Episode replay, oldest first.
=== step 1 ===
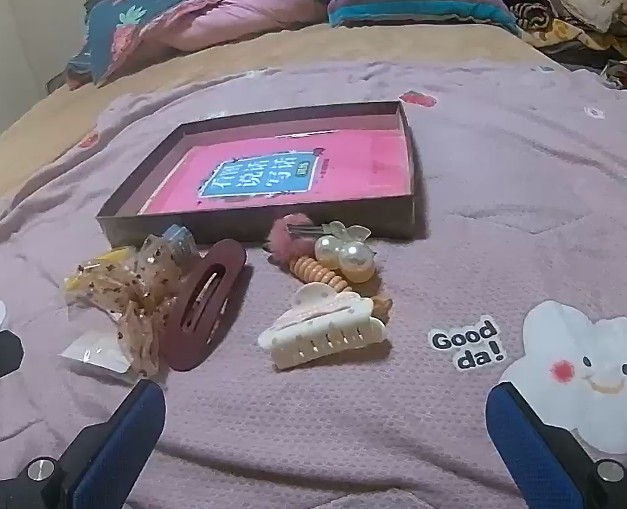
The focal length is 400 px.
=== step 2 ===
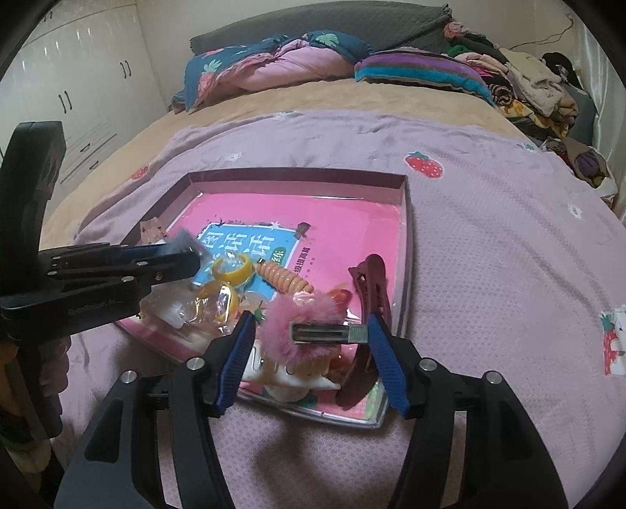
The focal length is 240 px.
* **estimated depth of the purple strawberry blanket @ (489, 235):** 19.3 cm.
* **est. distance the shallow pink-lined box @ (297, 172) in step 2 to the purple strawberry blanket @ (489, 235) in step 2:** 22.2 cm.
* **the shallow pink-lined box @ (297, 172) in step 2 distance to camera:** 26.6 cm.
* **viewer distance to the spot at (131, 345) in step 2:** 17.3 cm.
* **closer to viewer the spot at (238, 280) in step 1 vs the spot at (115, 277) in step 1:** The spot at (115, 277) in step 1.
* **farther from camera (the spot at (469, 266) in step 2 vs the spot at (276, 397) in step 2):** The spot at (469, 266) in step 2.
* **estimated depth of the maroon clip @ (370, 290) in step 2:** 15.7 cm.
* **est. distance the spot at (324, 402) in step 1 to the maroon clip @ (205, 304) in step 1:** 11.3 cm.
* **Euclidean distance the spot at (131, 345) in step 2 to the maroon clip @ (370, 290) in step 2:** 22.4 cm.
